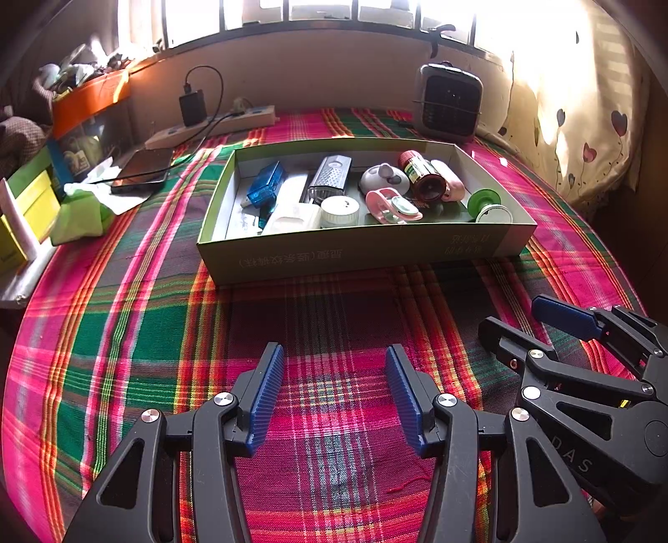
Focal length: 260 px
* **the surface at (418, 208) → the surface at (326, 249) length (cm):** 11.3
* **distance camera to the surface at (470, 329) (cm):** 13.8
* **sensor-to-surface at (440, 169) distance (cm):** 21.3
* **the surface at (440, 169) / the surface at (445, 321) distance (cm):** 15.4
